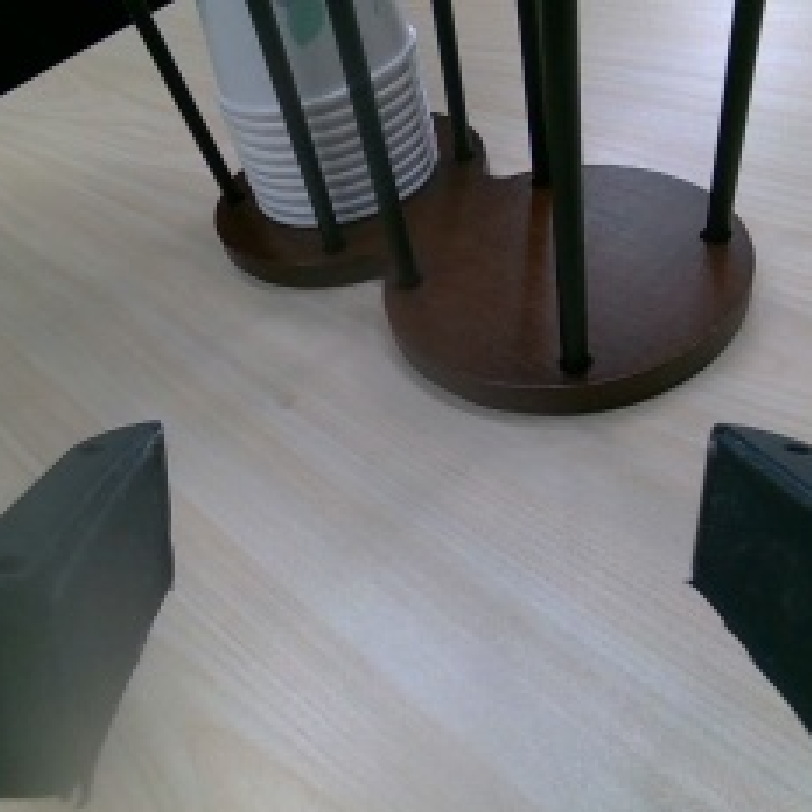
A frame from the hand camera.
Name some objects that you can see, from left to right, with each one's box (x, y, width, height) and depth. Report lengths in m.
- dark wooden cup holder: [189, 0, 574, 413]; 0.175 m
- white paper cup: [200, 0, 213, 112]; 0.240 m

